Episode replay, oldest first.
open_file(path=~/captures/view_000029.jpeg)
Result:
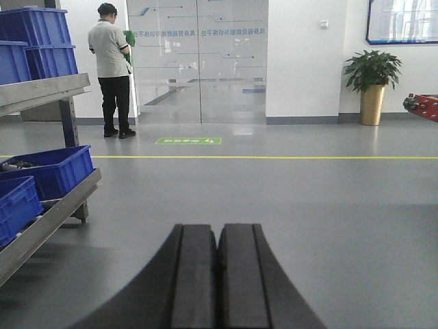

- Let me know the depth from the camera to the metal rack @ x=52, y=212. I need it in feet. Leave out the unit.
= 4.8
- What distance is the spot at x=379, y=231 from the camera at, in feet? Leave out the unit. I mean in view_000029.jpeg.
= 6.1
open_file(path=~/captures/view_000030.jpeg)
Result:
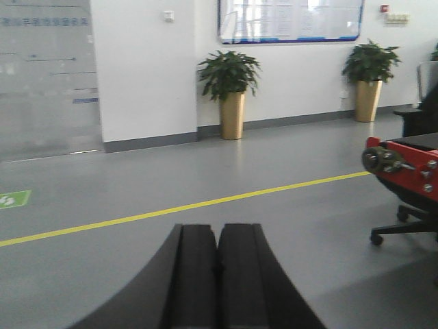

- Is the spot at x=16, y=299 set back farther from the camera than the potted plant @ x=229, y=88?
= No.
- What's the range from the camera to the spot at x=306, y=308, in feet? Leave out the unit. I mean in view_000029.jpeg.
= 0.3
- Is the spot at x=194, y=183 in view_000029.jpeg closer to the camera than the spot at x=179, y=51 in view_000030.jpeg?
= Yes.
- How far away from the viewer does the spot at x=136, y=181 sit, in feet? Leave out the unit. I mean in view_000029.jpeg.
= 8.8
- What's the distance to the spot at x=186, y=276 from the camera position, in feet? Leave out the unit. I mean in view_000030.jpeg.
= 0.3
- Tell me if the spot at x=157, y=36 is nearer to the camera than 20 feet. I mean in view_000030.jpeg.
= Yes.
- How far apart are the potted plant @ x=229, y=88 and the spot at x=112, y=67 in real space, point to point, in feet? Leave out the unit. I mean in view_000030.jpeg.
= 4.0
